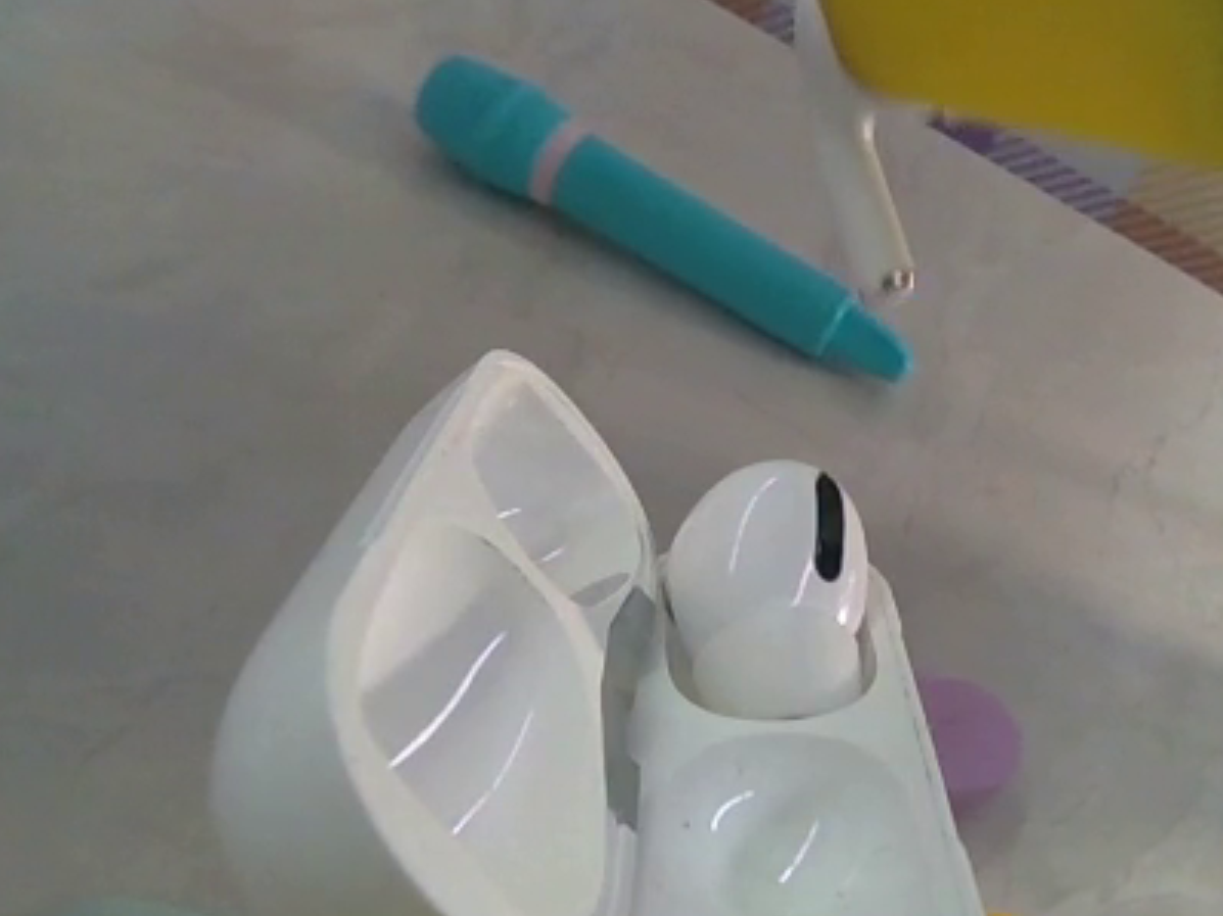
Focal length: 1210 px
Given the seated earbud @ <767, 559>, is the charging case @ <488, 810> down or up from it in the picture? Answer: down
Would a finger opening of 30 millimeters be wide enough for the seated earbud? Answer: yes
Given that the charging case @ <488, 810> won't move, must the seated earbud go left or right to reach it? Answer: left
